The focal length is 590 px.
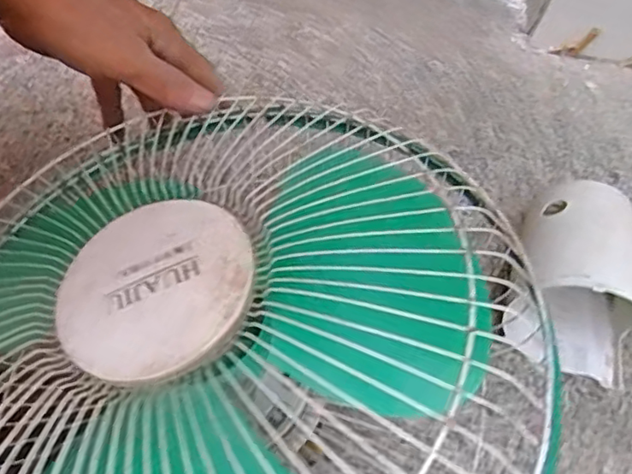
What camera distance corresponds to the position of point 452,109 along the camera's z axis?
0.64m

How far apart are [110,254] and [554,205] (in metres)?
0.35

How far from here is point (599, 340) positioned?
1.608ft

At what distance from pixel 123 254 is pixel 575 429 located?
35.9 cm

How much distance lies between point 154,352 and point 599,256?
1.023ft

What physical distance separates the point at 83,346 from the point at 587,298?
41.2cm

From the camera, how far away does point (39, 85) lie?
23.64 inches

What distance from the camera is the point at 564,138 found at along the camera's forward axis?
631 millimetres

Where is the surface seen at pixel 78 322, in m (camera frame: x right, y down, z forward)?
(-0.105, 0.038, 0.257)

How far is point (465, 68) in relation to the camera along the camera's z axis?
26.84 inches

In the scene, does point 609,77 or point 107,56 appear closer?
point 107,56

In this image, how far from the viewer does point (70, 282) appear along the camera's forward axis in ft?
0.88

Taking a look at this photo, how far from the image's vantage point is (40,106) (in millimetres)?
583

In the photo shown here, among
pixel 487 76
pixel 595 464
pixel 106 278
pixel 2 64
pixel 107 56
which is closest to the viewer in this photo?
pixel 106 278

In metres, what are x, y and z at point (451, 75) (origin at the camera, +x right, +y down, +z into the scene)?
(0.153, -0.184, 0.673)

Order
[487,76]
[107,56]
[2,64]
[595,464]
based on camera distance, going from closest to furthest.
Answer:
[107,56] → [595,464] → [2,64] → [487,76]

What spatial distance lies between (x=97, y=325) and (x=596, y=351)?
39.6 cm

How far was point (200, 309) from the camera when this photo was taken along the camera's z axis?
248 mm

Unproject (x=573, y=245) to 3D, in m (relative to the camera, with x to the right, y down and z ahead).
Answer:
(0.182, 0.006, 0.426)

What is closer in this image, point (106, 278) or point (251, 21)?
point (106, 278)

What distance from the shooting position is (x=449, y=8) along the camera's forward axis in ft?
2.45

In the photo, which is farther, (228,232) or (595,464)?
(595,464)

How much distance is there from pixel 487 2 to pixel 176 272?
26.08 inches
